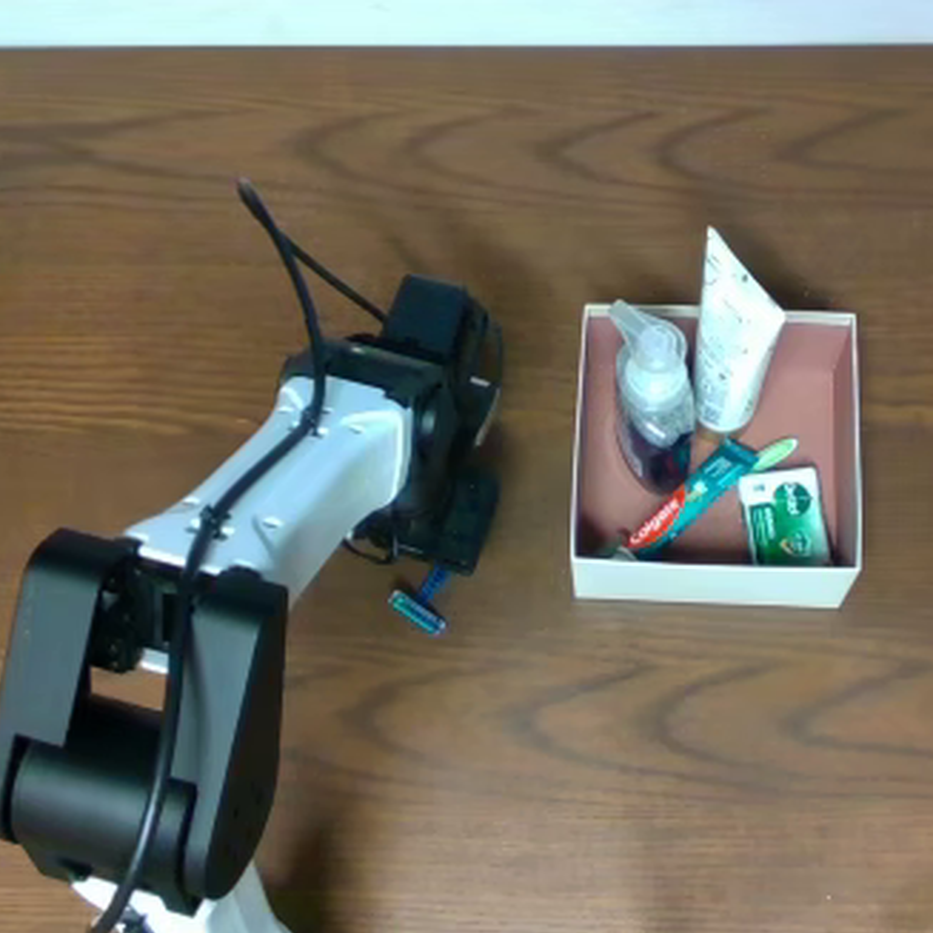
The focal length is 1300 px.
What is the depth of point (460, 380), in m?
0.76
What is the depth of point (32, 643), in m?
0.48
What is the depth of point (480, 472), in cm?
84.2
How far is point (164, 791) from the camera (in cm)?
47.8
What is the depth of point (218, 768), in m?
0.47
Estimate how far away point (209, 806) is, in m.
0.47
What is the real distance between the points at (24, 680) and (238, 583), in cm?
8.5
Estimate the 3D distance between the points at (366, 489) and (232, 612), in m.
0.16
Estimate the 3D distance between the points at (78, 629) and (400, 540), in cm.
36.1
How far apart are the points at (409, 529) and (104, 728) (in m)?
0.33
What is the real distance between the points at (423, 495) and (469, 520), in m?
0.08
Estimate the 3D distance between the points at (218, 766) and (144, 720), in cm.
4.9
